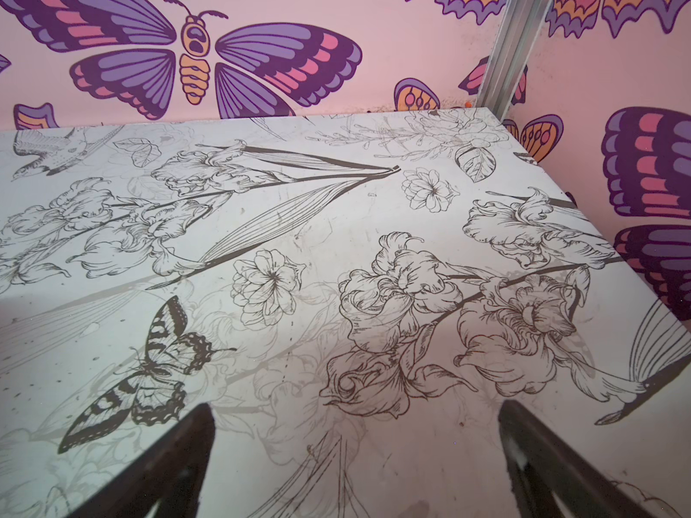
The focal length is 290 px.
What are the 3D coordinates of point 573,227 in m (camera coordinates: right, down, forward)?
(0.214, -0.028, 0.263)

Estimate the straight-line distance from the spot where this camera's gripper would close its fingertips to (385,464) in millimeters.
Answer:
79

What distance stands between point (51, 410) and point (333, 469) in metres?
0.16

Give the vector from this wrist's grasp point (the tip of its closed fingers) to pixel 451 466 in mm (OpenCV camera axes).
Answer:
(51, 53, 57)

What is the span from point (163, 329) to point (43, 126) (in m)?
0.36

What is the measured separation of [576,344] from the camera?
19.2 cm

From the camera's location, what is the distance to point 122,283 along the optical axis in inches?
8.77

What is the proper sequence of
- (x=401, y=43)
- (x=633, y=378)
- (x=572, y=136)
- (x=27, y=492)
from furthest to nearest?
(x=401, y=43)
(x=572, y=136)
(x=633, y=378)
(x=27, y=492)

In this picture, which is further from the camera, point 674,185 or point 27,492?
point 674,185

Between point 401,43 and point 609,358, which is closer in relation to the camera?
point 609,358

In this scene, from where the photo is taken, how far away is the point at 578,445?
0.16 m

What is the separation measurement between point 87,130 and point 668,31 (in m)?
0.59

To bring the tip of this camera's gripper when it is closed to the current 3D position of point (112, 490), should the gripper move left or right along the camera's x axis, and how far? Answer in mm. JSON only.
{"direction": "left", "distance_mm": 55}

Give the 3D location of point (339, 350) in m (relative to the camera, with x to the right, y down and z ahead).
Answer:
(-0.004, 0.056, 0.191)

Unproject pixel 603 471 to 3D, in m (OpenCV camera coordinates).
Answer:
(0.137, 0.106, 0.149)

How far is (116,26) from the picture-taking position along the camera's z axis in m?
0.33

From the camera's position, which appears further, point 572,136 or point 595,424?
point 572,136

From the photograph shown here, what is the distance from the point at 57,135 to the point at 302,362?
0.40 m

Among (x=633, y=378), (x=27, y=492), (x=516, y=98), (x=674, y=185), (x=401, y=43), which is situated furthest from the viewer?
(x=516, y=98)

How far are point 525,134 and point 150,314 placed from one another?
0.47m

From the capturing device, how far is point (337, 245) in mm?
247

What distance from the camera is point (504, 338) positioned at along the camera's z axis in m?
0.20

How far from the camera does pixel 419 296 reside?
0.22 m

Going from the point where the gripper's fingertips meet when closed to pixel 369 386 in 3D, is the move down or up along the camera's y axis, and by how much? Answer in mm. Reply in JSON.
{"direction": "down", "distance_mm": 23}

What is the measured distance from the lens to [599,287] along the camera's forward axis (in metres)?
0.22

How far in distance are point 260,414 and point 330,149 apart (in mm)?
263

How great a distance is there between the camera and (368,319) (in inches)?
8.06
